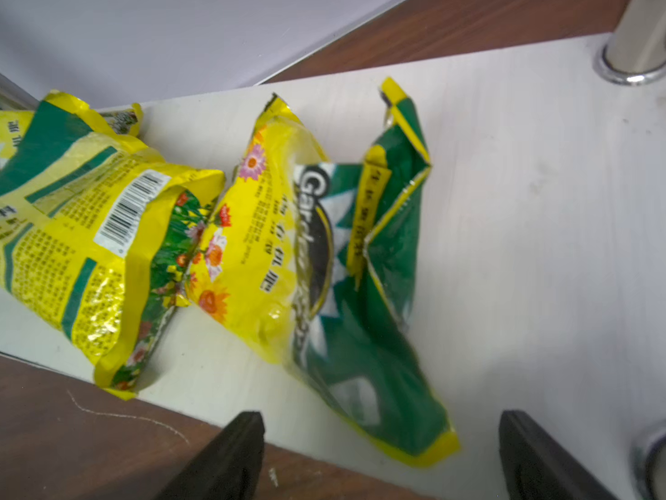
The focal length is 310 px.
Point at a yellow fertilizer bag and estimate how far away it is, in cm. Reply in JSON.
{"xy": [89, 216], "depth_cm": 14.0}
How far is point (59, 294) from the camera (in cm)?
13.4
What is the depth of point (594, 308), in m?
0.114
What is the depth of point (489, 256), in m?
0.134
